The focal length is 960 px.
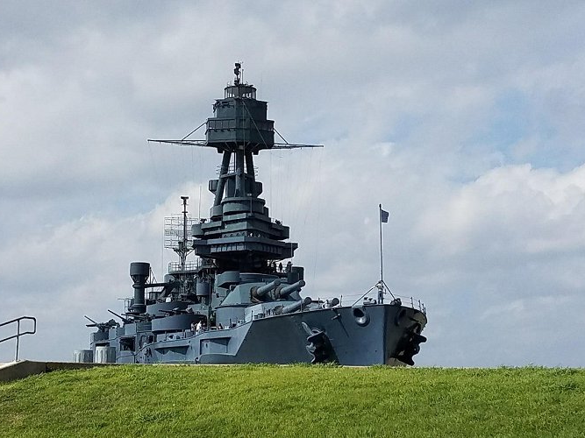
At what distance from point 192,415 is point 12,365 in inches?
246

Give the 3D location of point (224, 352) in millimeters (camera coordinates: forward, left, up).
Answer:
(37009, 2612, -5174)

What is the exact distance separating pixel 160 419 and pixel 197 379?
3.34m

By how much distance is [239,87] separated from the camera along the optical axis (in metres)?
48.7

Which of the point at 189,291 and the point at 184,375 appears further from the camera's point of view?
the point at 189,291

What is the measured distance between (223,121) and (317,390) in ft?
99.5

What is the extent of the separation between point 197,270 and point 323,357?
604 inches

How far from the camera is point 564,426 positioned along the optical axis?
15.4 metres

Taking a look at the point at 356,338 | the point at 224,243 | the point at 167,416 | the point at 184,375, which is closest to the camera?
the point at 167,416

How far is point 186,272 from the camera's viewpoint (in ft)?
162

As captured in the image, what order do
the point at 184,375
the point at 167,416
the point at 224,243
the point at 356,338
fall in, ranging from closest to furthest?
the point at 167,416, the point at 184,375, the point at 356,338, the point at 224,243

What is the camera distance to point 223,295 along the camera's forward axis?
139 feet

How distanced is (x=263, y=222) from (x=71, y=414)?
26907 millimetres

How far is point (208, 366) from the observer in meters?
23.9

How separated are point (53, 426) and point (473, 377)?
28.2 ft

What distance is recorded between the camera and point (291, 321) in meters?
34.4

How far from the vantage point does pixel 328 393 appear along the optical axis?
18779 mm

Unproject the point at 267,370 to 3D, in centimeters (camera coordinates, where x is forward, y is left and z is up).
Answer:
(2230, 57, -355)

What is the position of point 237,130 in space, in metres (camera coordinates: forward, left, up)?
(47.57, 2.75, 4.43)

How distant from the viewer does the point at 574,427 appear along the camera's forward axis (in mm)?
15267

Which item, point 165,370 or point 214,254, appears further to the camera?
point 214,254

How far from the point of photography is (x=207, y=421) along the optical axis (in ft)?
57.4

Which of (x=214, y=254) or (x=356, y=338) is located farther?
(x=214, y=254)
